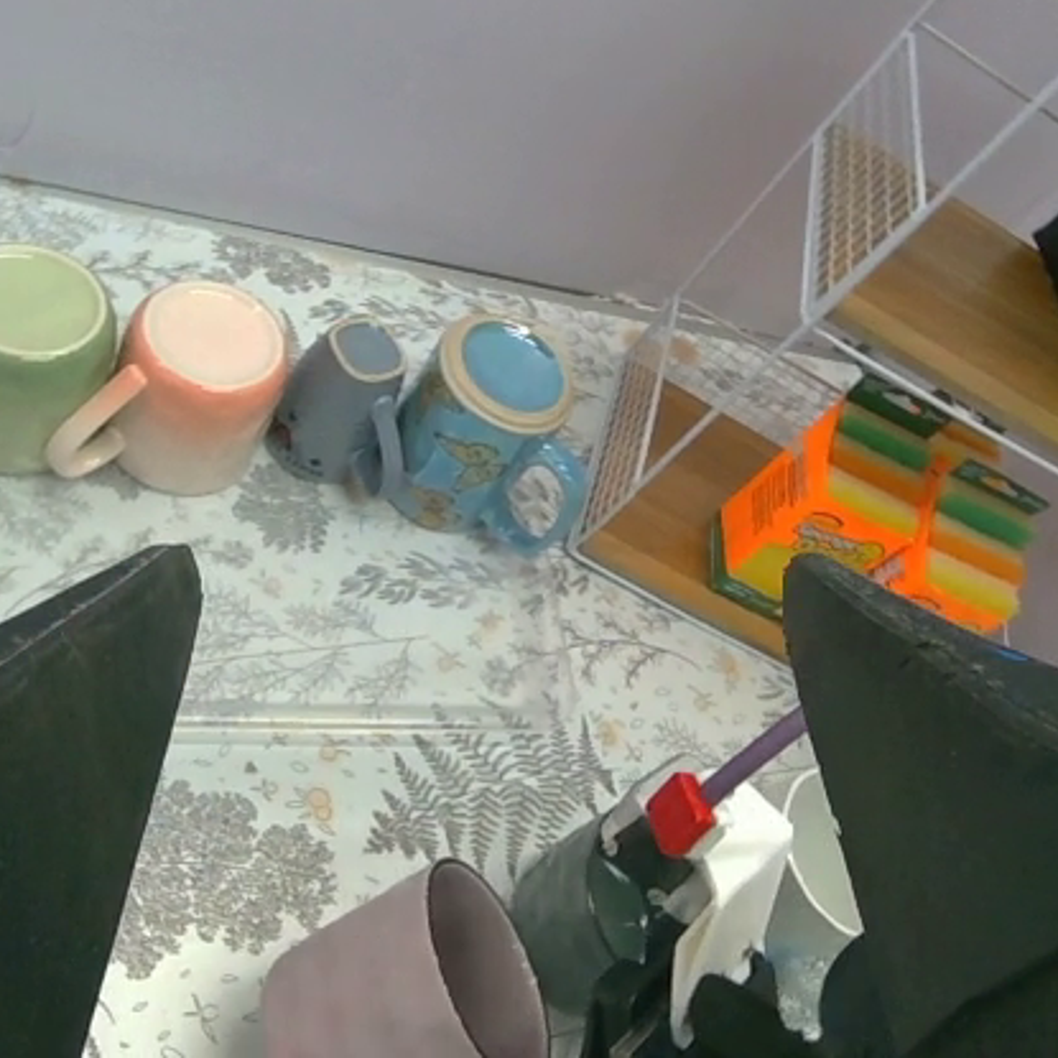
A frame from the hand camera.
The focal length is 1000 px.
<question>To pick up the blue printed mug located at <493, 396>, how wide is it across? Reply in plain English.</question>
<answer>The real-world width of the blue printed mug located at <493, 396> is close to 9.6 cm.</answer>
